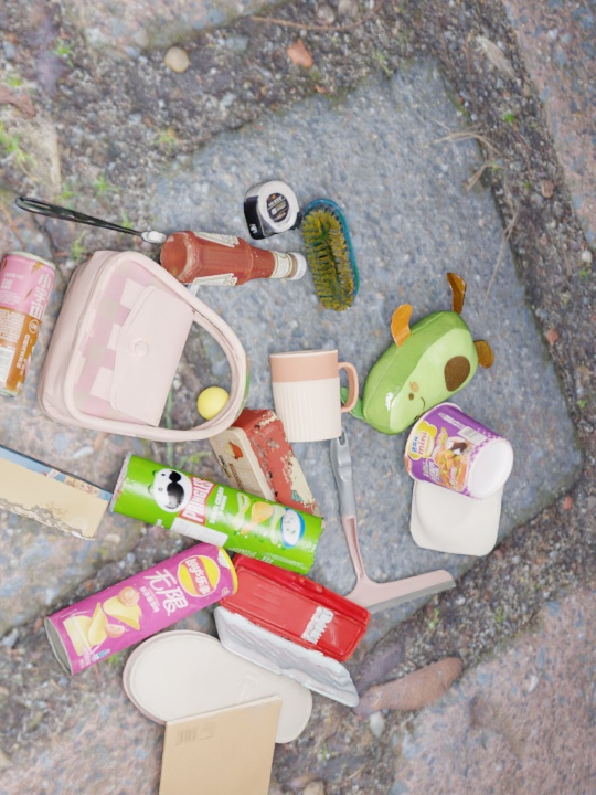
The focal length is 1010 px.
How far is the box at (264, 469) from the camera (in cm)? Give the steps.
Opposite edges: (267, 408), (315, 516)
Actual size parallel to the image plane ≈ 14.1 cm
Size in pixels = √((315 − 267)² + (516 − 408)²) = 118 px
Depth = focal length × actual size / size in pixels = 1010 × 14.1 / 118 = 120.7 cm
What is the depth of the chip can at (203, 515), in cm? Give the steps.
Opposite edges: (117, 479), (317, 547)
Actual size parallel to the image plane ≈ 23.5 cm
Size in pixels = √((317 − 117)² + (547 − 479)²) = 211 px
Depth = focal length × actual size / size in pixels = 1010 × 23.5 / 211 = 112.5 cm
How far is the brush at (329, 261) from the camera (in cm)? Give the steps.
Opposite edges: (316, 198), (342, 311)
Actual size parallel to the image plane ≈ 14.4 cm
Size in pixels = √((342 − 316)² + (311 − 198)²) = 116 px
Depth = focal length × actual size / size in pixels = 1010 × 14.4 / 116 = 125.4 cm
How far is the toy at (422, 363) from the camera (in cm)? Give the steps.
Opposite edges: (351, 414), (469, 328)
Actual size parallel to the image plane ≈ 19.0 cm
Size in pixels = √((469 − 351)² + (414 − 328)²) = 146 px
Depth = focal length × actual size / size in pixels = 1010 × 19.0 / 146 = 131.4 cm
